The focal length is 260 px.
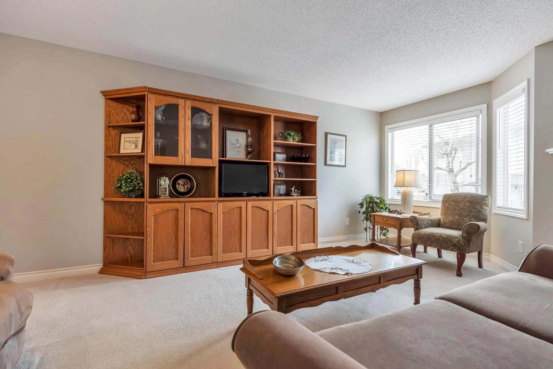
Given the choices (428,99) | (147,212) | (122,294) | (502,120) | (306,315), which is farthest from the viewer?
(428,99)

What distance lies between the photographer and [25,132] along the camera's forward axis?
8.87 feet

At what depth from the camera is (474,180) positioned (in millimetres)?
3899

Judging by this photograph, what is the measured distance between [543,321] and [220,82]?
3841mm

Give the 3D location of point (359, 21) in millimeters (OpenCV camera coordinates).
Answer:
(772, -1512, 2381)

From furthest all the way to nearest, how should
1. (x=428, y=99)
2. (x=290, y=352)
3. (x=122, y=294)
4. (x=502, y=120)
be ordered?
(x=428, y=99)
(x=502, y=120)
(x=122, y=294)
(x=290, y=352)

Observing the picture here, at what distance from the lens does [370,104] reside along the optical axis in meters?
4.85

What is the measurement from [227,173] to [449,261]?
3.28 meters

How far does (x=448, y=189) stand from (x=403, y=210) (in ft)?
2.77

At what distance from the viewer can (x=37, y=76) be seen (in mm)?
2750

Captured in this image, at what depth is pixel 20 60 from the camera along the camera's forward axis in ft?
8.82

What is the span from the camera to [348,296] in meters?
1.70

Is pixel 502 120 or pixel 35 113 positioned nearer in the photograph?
pixel 35 113

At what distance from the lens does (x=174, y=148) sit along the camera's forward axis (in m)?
3.09

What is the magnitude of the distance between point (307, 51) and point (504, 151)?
9.61 ft

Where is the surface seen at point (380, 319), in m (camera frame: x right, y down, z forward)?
(0.45, 0.58, 1.10)

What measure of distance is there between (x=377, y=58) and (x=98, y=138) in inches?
136

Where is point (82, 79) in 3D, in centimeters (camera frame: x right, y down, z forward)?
(-223, -121, 294)

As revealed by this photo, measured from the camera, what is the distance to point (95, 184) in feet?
9.85

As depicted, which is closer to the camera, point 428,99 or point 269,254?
point 269,254

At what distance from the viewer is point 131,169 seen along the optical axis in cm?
317

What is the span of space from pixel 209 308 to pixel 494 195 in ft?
13.1

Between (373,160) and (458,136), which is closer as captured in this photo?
(458,136)
